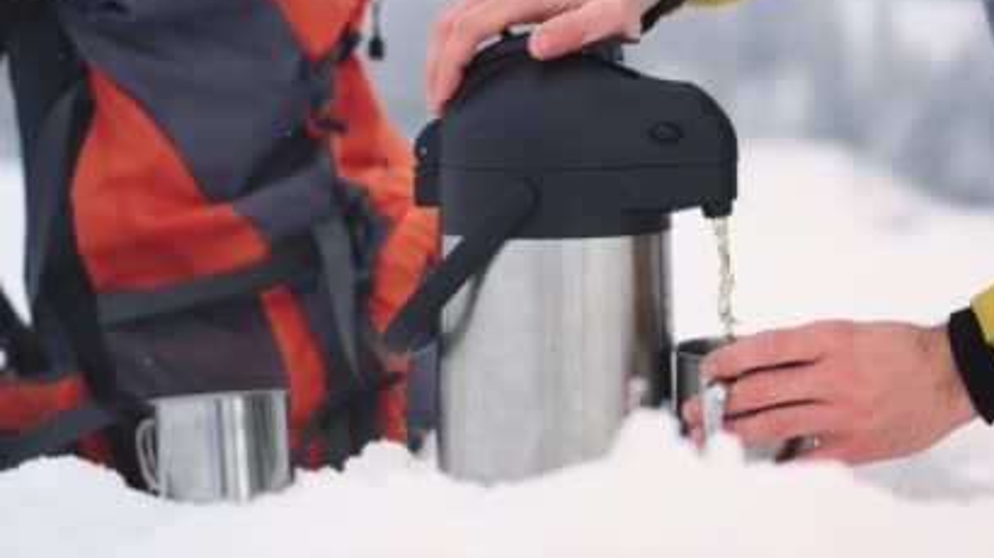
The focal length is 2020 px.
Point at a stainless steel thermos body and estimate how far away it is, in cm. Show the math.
Location: (556, 248)
Edges: (498, 481), (609, 44)
Apparent size = √((609 - 498)² + (481 - 44)²) = 451 px
True size ≈ 30.6 cm
Distance = focal length × true size / apparent size = 2020 × 30.6 / 451 = 137.1 cm
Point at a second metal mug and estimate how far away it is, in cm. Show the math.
Location: (216, 447)
Edges: (139, 454), (287, 440)
Apparent size = √((287 - 139)² + (454 - 440)²) = 149 px
True size ≈ 10.4 cm
Distance = focal length × true size / apparent size = 2020 × 10.4 / 149 = 141.0 cm
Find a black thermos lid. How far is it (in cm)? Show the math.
Location: (575, 146)
Edges: (420, 137), (735, 154)
Apparent size = √((735 - 420)² + (154 - 137)²) = 315 px
True size ≈ 21.2 cm
Distance = focal length × true size / apparent size = 2020 × 21.2 / 315 = 135.9 cm
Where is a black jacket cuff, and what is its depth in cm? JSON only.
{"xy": [983, 369], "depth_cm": 136.0}
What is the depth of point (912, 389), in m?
1.356
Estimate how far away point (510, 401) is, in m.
1.377
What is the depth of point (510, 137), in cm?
134.1
